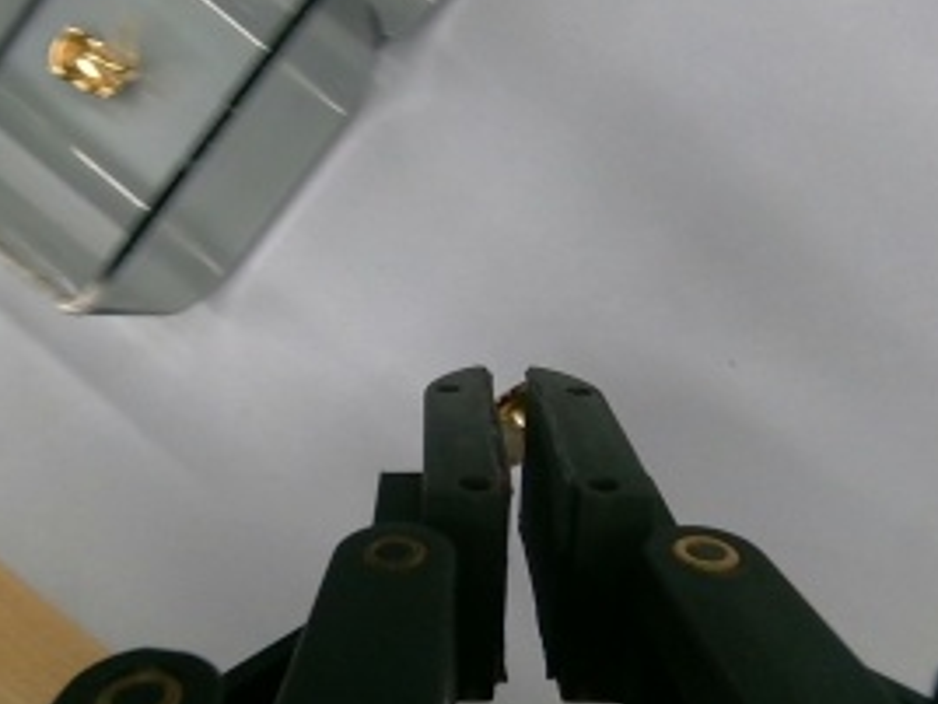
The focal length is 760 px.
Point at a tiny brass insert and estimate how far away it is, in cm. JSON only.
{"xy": [92, 64], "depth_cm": 13.8}
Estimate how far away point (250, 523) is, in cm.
14.9
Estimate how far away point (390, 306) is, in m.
0.14
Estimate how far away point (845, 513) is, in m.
0.14
